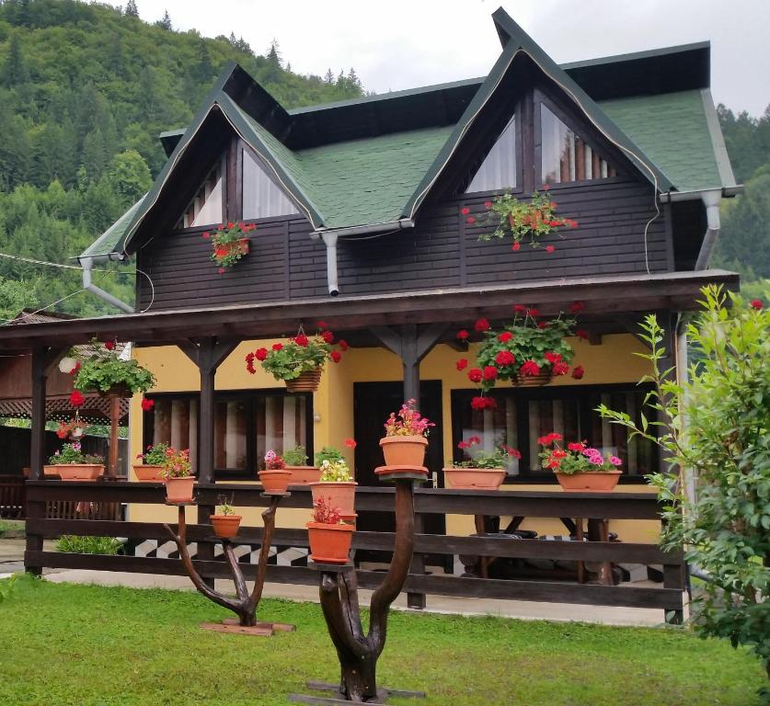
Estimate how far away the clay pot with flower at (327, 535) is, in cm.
535.5
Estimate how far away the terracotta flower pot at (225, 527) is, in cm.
798.0
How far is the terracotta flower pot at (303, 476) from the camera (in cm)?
969.5
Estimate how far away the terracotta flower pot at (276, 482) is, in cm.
802.3
